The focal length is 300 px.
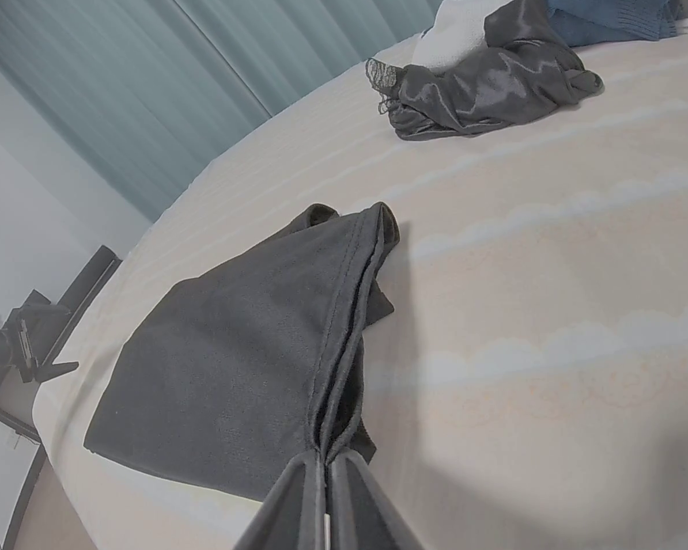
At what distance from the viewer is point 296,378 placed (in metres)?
0.128

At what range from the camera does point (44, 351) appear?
1.437m

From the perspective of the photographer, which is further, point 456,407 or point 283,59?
point 283,59

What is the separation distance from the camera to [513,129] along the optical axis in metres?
0.207

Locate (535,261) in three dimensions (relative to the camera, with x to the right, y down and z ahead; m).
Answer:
(0.091, -0.008, 0.129)

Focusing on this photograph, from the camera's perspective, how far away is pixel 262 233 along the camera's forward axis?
0.331m

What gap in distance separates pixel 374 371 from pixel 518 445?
0.070m

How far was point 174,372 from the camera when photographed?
0.586 feet

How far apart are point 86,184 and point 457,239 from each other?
9.470 ft

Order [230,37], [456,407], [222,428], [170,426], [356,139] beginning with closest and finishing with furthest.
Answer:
[456,407], [222,428], [170,426], [356,139], [230,37]

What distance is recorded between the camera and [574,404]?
0.083 m

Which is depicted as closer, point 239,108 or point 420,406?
point 420,406

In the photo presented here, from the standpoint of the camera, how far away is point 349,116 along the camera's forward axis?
0.486 metres

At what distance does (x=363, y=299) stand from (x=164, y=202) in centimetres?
262.4

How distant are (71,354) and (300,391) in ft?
2.909

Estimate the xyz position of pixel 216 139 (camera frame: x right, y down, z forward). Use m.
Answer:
(-0.802, -0.887, 1.736)

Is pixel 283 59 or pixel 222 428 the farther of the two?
pixel 283 59

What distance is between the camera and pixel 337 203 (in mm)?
276

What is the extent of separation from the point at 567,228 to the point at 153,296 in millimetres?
526

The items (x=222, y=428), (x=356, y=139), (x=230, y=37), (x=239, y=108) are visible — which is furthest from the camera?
(x=239, y=108)

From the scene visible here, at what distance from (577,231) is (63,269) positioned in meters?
2.863

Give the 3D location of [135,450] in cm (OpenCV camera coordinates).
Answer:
(-15.0, 12.6, 16.3)

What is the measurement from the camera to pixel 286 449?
0.361 ft
